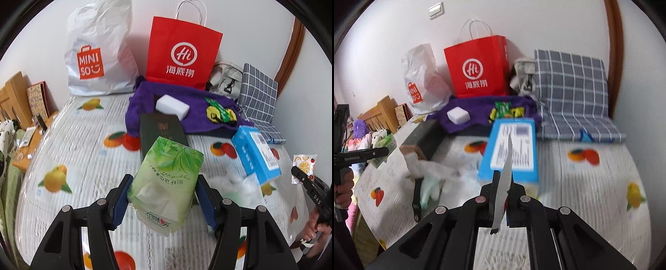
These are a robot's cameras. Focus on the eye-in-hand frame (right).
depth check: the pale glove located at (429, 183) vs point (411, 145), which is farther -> point (411, 145)
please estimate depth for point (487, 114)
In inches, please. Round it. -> 17 inches
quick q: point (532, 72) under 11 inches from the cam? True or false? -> false
